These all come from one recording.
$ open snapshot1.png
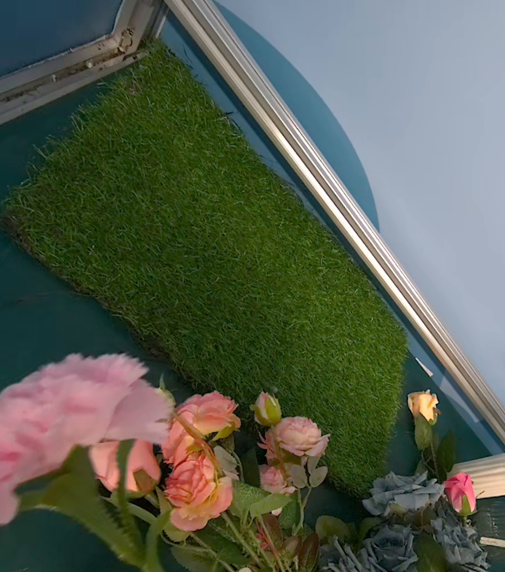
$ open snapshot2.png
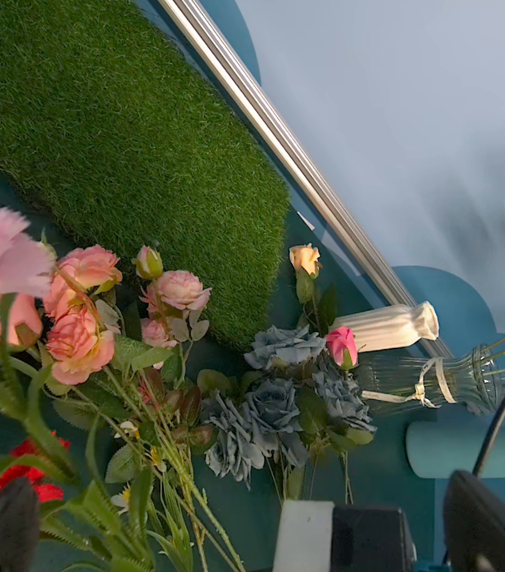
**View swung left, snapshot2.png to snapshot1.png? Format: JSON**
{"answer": "yes"}

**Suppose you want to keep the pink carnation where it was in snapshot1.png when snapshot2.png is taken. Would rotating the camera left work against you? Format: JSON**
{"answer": "no"}

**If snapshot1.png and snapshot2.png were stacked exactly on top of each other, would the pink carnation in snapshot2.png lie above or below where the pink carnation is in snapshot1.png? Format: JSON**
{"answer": "above"}

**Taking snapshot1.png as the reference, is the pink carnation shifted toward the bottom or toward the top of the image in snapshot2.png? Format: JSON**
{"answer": "toward the top"}

